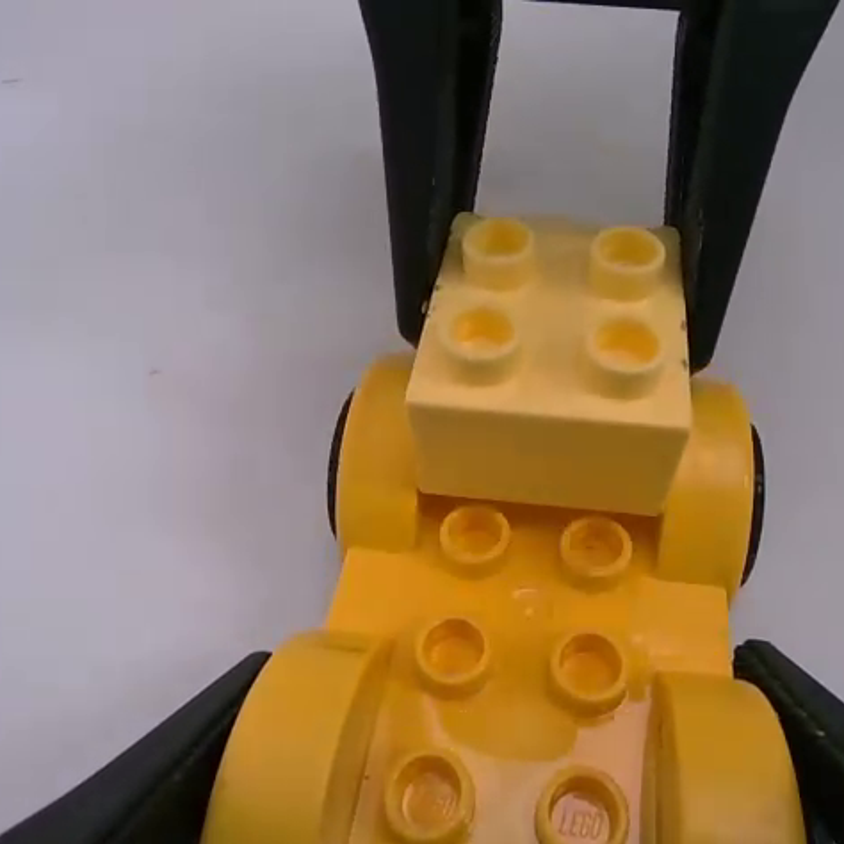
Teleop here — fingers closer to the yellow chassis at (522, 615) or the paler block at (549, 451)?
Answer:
the yellow chassis
